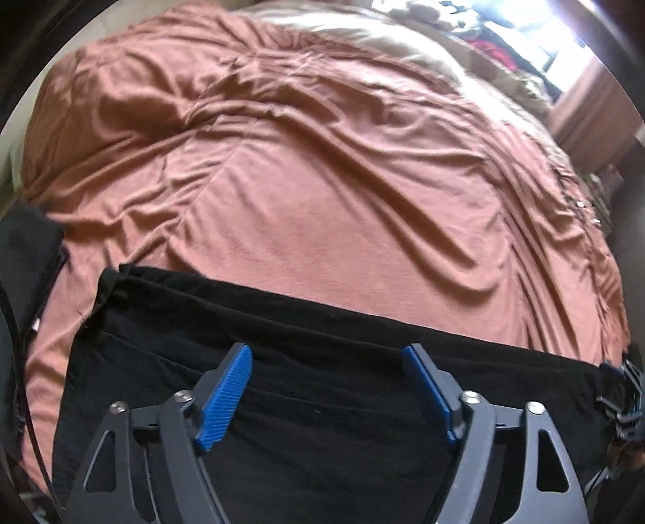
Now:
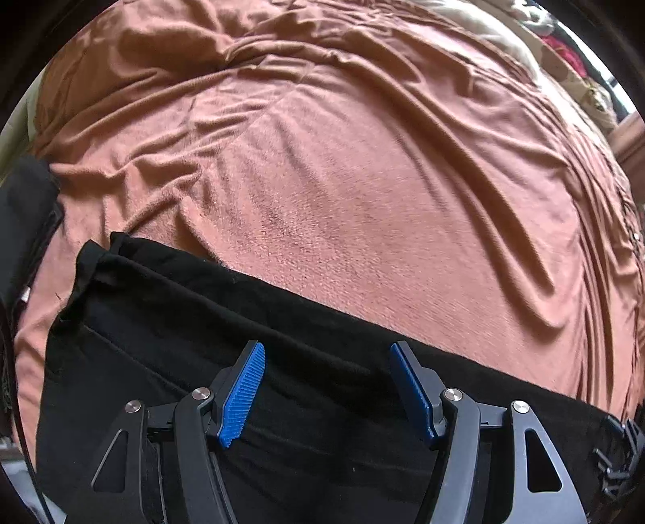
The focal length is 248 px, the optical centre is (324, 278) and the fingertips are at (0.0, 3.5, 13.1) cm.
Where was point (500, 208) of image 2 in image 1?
[410, 209]
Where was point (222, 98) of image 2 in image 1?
[187, 158]
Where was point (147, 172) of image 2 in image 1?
[139, 220]
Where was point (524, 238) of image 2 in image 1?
[435, 228]
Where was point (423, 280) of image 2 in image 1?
[347, 270]
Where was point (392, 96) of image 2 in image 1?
[315, 139]
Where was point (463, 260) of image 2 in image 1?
[379, 253]
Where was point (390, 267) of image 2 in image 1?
[320, 265]
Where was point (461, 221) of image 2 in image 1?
[375, 225]
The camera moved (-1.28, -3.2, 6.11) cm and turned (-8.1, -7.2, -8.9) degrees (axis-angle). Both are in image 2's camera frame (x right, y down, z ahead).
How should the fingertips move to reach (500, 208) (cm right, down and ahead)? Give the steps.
Match in image 1: (410, 209)
Lens distortion: too large to triangulate
Depth ≈ 16.4 cm
Right of the camera ≈ 14.9 cm
Down from the camera ≈ -5.9 cm
From the fingertips = (right, down, depth) − fingertips = (14.9, -5.9, 16.4) − (0.0, 3.5, 13.1) = (14.9, -9.4, 3.3) cm
Between the fingers? no
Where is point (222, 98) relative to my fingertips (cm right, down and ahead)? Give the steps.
Match in image 1: (187, 158)
Lens distortion: too large to triangulate
Depth ≈ 17.2 cm
Right of the camera ≈ -9.5 cm
Down from the camera ≈ -16.8 cm
From the fingertips = (right, down, depth) − fingertips = (-9.5, -16.8, 17.2) − (0.0, 3.5, 13.1) = (-9.5, -20.3, 4.1) cm
Between the fingers? no
